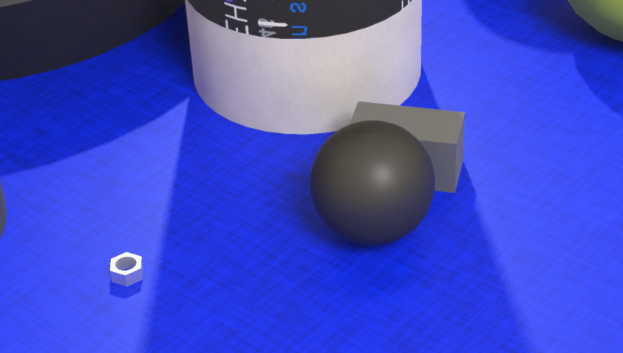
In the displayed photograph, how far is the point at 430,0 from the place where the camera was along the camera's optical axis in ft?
1.813

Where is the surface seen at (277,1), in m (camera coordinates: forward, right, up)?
(0.447, -0.012, 0.059)

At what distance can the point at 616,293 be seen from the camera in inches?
15.99

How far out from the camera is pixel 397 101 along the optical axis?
19.27 inches

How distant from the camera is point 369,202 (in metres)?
0.403

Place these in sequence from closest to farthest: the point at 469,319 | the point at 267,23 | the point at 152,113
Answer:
the point at 469,319
the point at 267,23
the point at 152,113

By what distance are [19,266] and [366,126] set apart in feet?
0.396

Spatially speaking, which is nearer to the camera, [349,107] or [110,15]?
[349,107]

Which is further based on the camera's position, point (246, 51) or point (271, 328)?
point (246, 51)

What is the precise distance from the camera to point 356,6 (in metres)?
0.453

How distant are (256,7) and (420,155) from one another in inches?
3.26

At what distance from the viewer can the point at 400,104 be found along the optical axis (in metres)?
0.492

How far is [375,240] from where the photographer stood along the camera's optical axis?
413 mm

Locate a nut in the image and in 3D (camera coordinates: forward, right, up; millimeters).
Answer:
(126, 263), at (423, -59, -28)

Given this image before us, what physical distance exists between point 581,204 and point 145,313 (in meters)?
0.148

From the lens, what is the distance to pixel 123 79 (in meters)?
0.513

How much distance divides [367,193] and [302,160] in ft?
0.223

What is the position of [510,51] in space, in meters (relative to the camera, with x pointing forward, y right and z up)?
(0.518, 0.078, 0.049)
